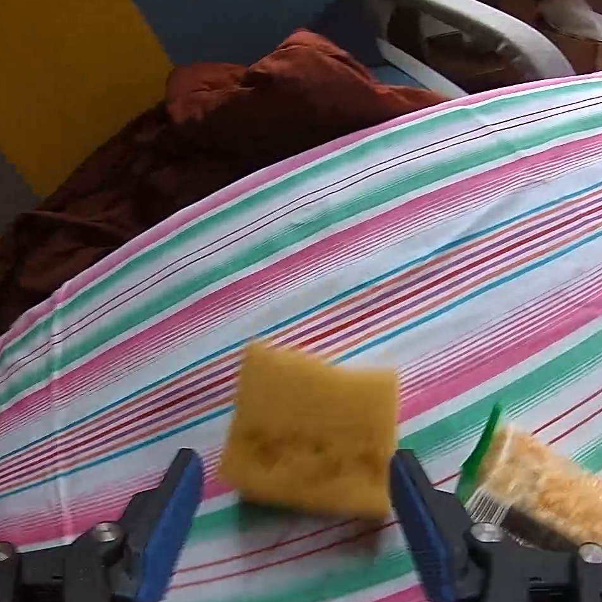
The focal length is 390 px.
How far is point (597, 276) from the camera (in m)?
0.158
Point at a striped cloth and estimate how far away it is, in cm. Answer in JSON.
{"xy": [588, 254], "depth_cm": 16.4}
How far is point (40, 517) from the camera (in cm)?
20.6
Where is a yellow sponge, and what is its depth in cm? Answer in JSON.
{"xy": [311, 439], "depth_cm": 14.7}
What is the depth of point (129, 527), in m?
0.074
